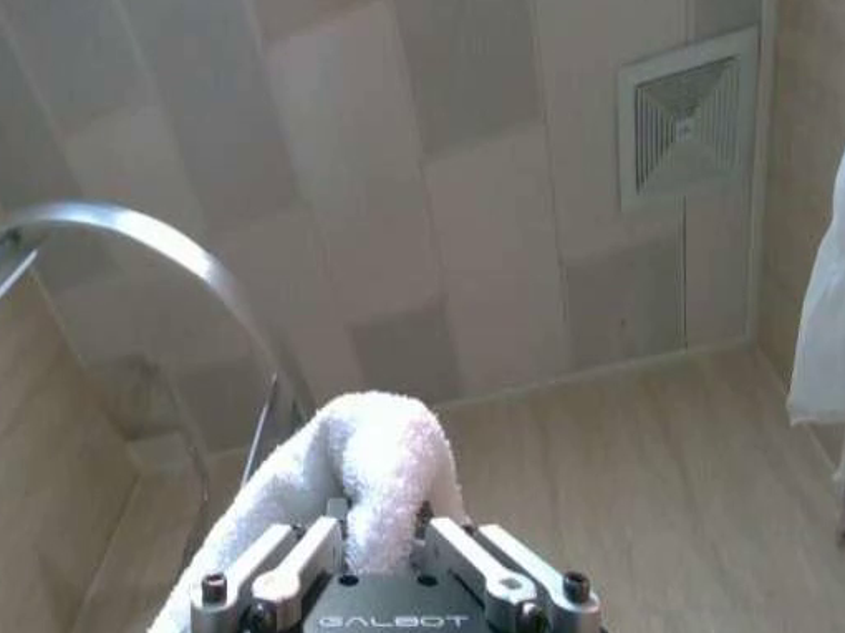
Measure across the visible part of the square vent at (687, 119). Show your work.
True size ≈ 30.0 cm
Opposite edges: (618, 119), (753, 119)
Apparent size = 753 - 618 = 135 px
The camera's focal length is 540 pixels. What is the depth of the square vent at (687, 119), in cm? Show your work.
Depth = focal length × true size / apparent size = 540 × 30.0 / 135 = 120.0 cm
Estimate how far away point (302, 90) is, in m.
1.345
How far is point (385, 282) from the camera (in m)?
1.548
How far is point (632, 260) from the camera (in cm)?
143.2
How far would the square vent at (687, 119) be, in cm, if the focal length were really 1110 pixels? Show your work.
Depth = focal length × true size / apparent size = 1110 × 30.0 / 135 = 246.7 cm
